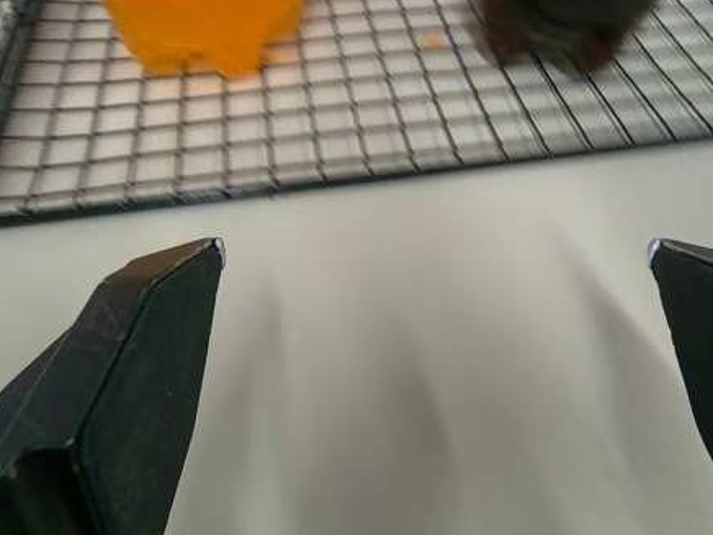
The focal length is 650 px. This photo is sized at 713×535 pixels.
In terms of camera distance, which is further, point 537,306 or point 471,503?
point 537,306

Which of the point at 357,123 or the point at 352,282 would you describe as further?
the point at 357,123

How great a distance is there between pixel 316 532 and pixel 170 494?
0.05 meters

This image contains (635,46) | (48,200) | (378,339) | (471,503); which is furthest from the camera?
(635,46)

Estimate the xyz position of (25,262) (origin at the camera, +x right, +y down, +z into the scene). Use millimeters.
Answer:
(-84, -1, 168)

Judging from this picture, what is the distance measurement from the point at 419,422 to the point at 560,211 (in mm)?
74

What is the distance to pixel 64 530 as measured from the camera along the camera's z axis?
64mm

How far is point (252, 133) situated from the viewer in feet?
0.65

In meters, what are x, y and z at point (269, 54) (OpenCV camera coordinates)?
(-0.030, -0.074, 0.222)

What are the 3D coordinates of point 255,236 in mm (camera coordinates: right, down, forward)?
(-26, -8, 171)

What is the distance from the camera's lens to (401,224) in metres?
0.17

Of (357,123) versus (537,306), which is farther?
(357,123)

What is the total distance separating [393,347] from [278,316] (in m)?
0.03

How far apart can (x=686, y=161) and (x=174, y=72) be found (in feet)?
0.54

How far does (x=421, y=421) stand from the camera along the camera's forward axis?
137mm

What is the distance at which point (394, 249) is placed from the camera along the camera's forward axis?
0.17 m

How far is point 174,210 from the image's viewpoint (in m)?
0.18

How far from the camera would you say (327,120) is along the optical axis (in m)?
0.20

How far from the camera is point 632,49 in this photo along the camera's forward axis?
0.22 metres

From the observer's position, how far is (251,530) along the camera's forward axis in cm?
12.4

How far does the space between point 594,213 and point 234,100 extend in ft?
0.38

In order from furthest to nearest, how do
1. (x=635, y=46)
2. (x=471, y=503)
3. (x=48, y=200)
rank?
(x=635, y=46), (x=48, y=200), (x=471, y=503)

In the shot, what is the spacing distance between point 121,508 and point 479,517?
0.08m
